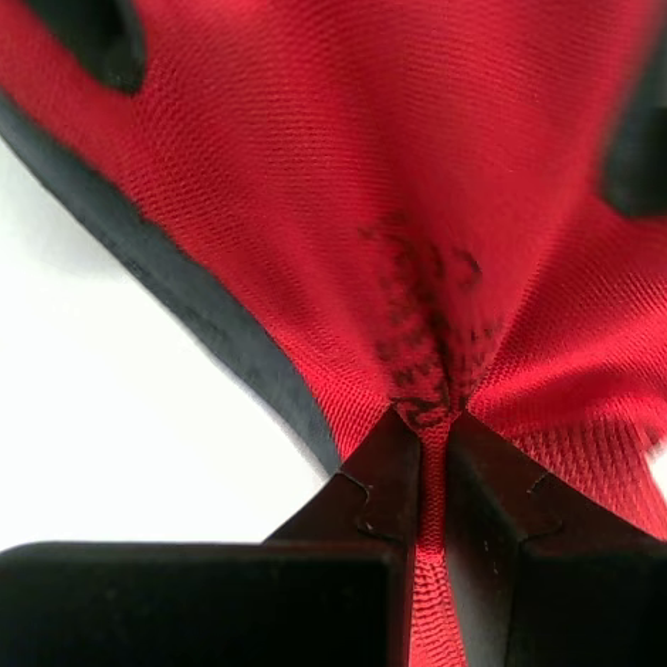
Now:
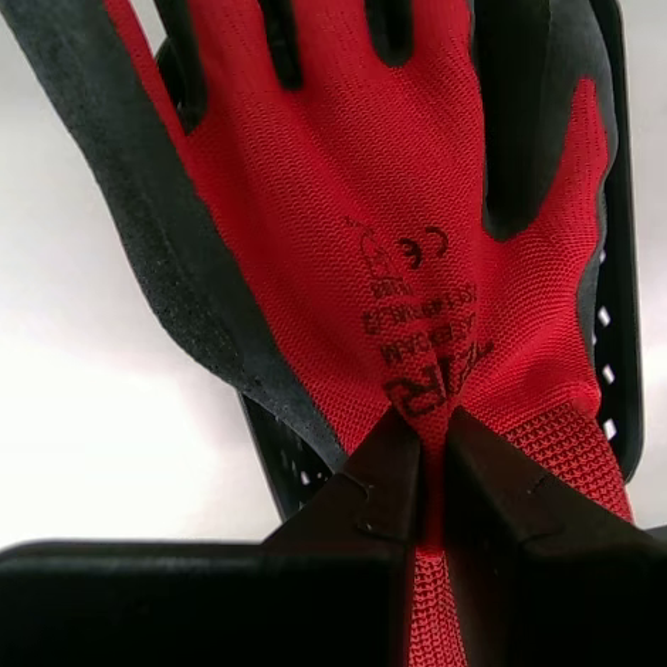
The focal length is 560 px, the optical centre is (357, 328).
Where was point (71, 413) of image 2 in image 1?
out of view
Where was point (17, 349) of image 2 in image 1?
out of view
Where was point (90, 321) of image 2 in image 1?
out of view
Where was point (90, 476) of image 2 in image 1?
out of view
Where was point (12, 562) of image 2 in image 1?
on the gripper
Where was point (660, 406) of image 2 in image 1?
out of view
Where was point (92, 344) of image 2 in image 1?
out of view
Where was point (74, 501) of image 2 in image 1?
out of view
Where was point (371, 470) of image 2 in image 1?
on the gripper
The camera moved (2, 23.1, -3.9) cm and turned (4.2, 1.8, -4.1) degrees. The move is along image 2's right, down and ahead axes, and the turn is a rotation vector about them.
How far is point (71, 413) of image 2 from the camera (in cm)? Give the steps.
In image 1: out of view, so can't triangulate
Depth ≈ 24.0 cm
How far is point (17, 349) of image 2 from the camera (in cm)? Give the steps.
In image 1: out of view, so can't triangulate
Depth ≈ 22.9 cm
